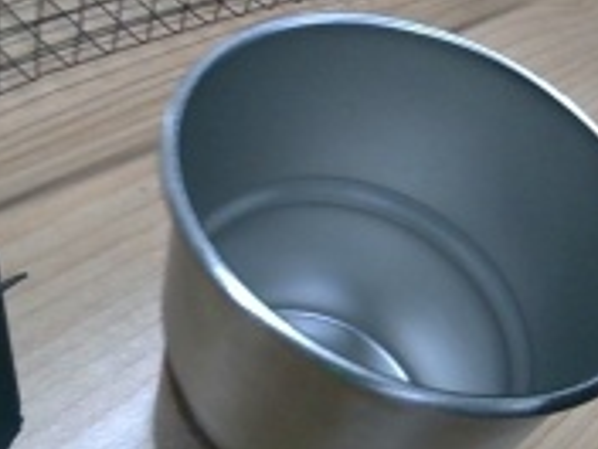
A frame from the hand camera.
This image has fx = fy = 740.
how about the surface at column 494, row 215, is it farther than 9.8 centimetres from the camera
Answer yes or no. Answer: yes
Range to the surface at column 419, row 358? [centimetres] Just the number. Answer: 17.1
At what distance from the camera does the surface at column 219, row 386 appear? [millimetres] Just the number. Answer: 106
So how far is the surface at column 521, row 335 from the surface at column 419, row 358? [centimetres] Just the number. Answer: 3.1
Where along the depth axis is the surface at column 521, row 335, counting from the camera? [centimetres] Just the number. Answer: 14.6
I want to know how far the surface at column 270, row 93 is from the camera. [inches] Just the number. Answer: 5.3
